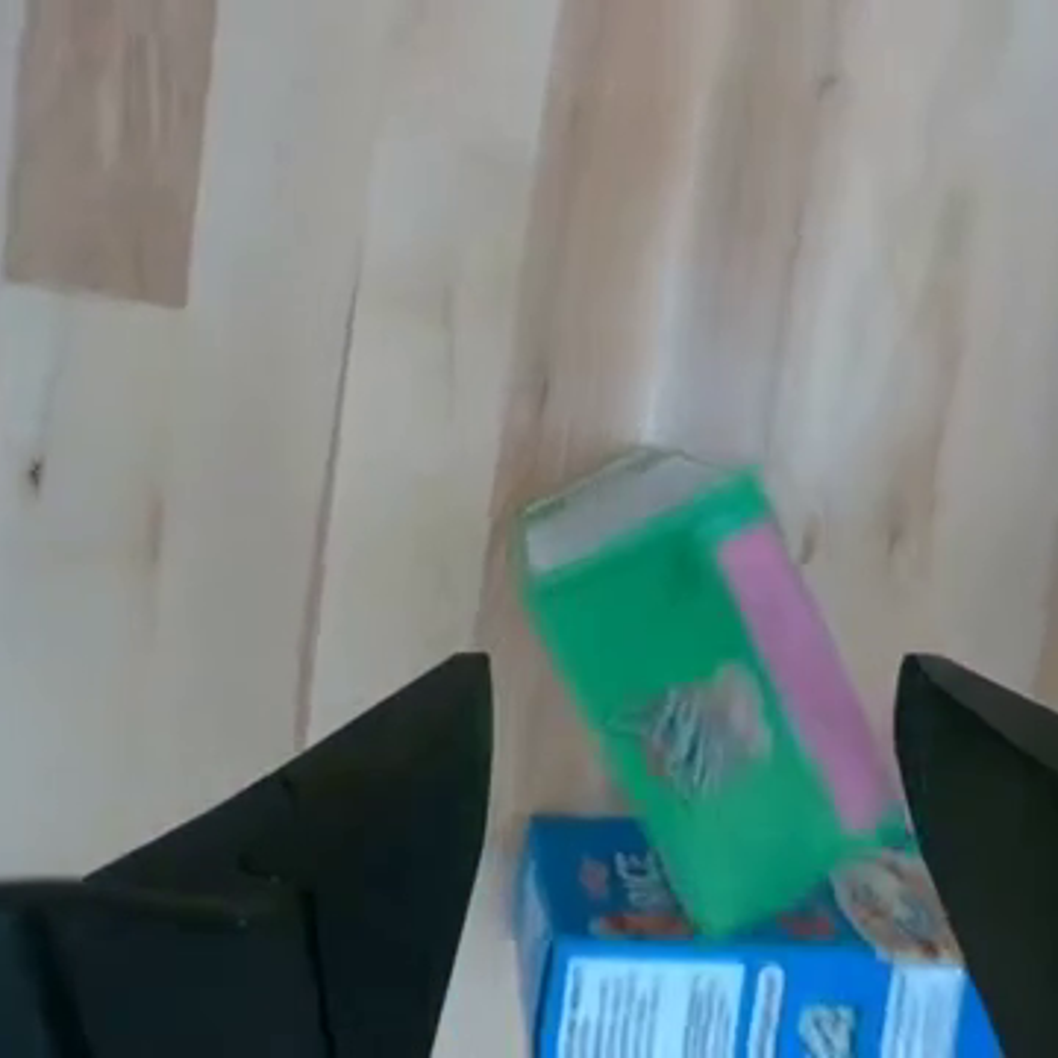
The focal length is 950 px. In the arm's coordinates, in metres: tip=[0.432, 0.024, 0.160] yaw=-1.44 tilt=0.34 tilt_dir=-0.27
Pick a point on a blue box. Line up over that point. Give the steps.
Blue box: pixel (830, 983)
Going straight down, the gripper lands at: (633, 636)
Gap right in the picture ≈ 0.057 m
Gap up in the picture ≈ -0.091 m
Picture right, in the arm's axes = (cos(yaw), sin(yaw)) = (cos(-1.44), sin(-1.44)) = (0.130, -0.991)
Picture up, in the arm's axes = (-sin(yaw), cos(yaw)) = (0.991, 0.130)
Move = gap right * picture right + gap up * picture up = 0.057 * (0.130, -0.991) + (-0.091) * (0.991, 0.130) = (-0.083, -0.068) m
New position = tip + move = (0.432, 0.024) + (-0.083, -0.068) = (0.349, -0.044) m
Length of the move = sqrt((-0.083)^2 + (-0.068)^2) = 0.107 m
Already lined up (within 0.02 m)? 0.107 >= 0.02, so no
